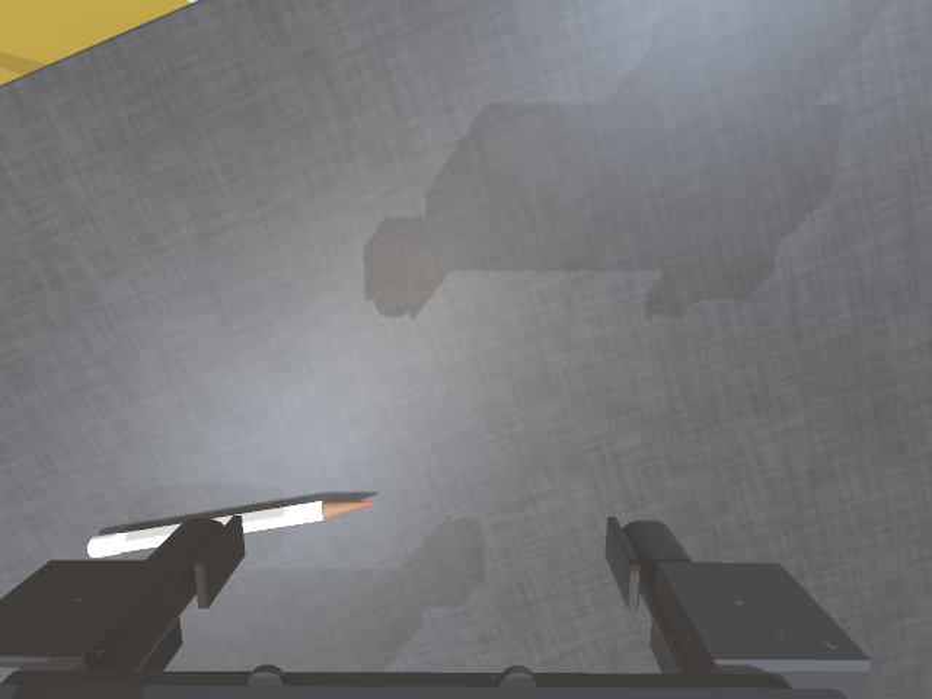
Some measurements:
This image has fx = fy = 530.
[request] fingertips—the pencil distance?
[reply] Around 0.127 m, I'd say.
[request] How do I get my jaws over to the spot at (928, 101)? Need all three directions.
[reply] The fingertips need to go 0.177 m right, 0.118 m up and 0.092 m forward.
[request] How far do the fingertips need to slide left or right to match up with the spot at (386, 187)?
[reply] Maybe 0.020 m left.
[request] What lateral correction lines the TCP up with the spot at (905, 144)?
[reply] Should be 0.172 m right.
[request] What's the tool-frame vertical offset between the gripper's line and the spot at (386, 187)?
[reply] Roughly 0.088 m up.
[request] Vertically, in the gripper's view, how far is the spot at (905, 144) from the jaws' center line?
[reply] Move 0.103 m up.
